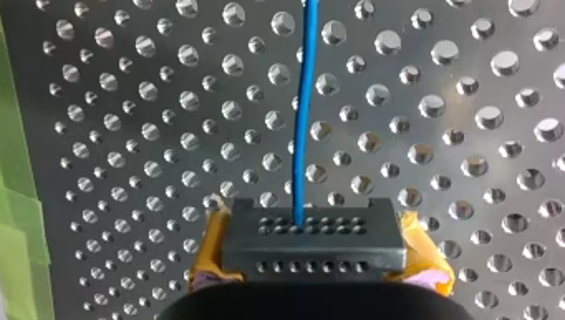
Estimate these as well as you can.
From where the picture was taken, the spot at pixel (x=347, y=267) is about 4.2 in away.
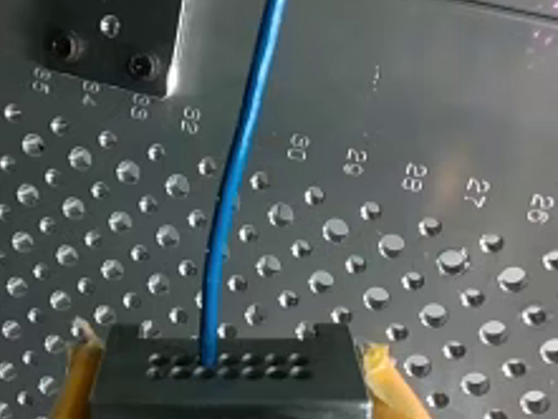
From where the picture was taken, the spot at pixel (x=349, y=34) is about 10.0 in away.
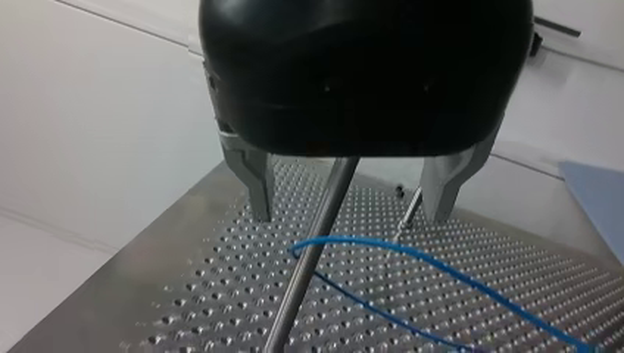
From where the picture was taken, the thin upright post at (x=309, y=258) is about 9.8 in away.
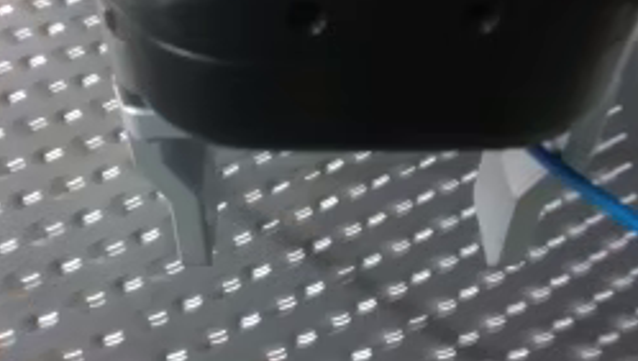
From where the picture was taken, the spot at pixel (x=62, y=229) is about 9.8 in away.
